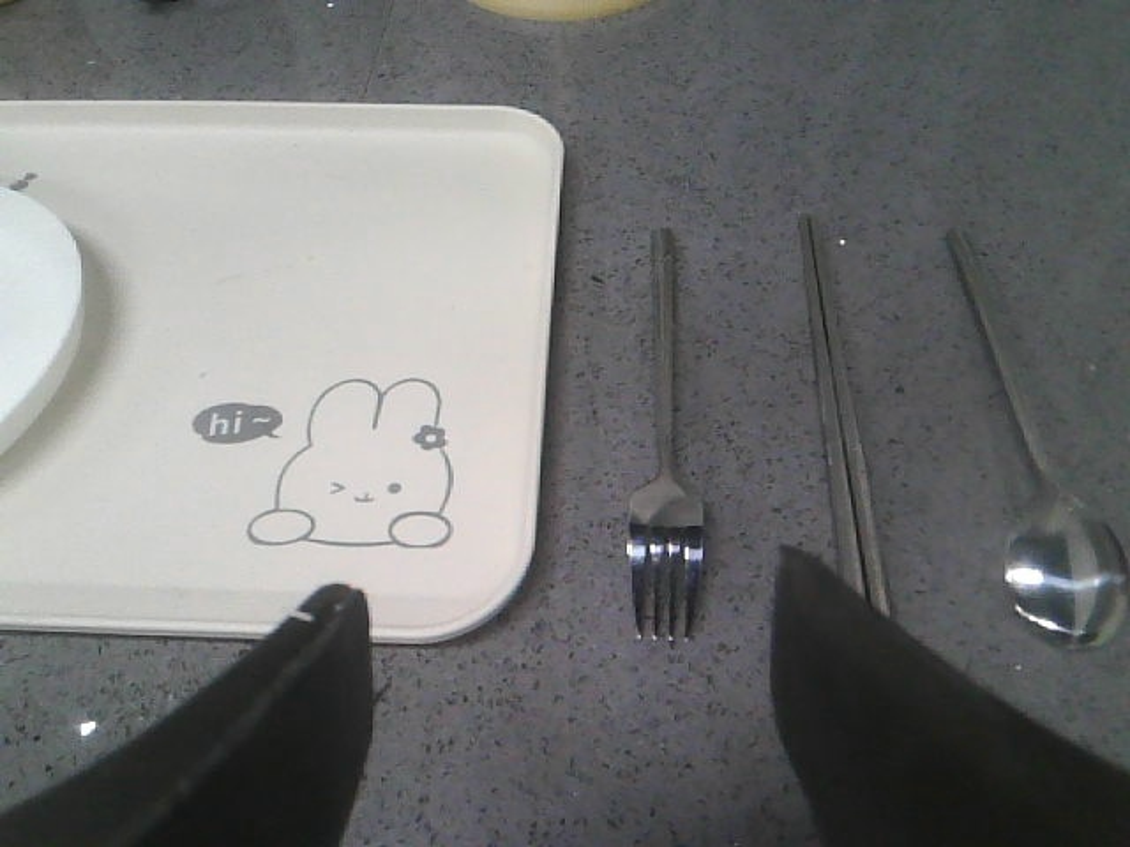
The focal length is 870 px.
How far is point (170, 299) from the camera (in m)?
0.35
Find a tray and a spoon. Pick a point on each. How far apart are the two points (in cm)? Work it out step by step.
Tray: pixel (295, 406), depth ≈ 32.0 cm
Spoon: pixel (1065, 560), depth ≈ 27.5 cm
Offset in the image plane ≈ 26.0 cm
Depth offset = 32.0 - 27.5 = 4.5 cm
Distance = sqrt(offset in the image plane^2 + depth offset^2) = sqrt(26.0^2 + 4.5^2) = 26.4 cm
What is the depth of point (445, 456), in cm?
30.4
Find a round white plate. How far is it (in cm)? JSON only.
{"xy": [41, 269], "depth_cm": 36.2}
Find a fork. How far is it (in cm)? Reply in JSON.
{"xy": [664, 510], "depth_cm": 29.0}
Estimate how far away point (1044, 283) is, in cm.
34.8
